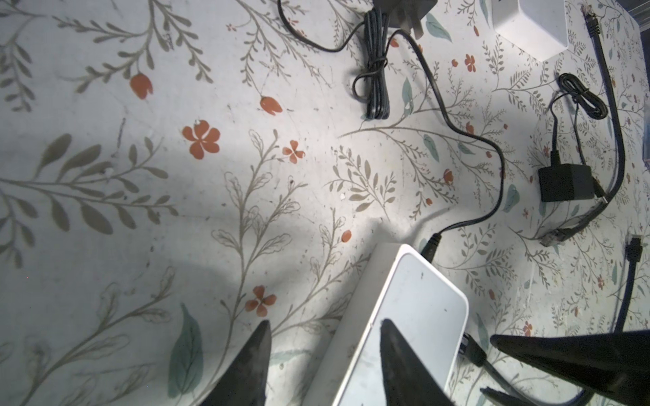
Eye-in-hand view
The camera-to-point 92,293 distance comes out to 8.9 centimeters.
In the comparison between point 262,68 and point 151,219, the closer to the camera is point 151,219.
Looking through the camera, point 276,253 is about 12.0 centimeters away.
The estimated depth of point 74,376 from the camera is 8.5 centimeters.
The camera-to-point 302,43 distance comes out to 13.7 centimeters.
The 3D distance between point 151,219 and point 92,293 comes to 3.2 centimeters.
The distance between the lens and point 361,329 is 11.6 centimeters.
